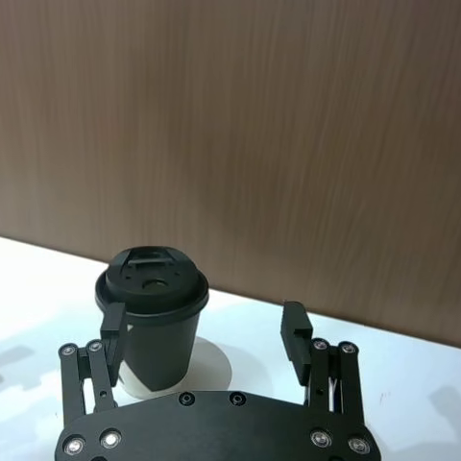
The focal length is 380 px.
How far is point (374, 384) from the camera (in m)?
0.342
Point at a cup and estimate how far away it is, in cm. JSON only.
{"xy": [161, 287], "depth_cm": 27.7}
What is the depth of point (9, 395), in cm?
31.3
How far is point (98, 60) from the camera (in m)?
0.418
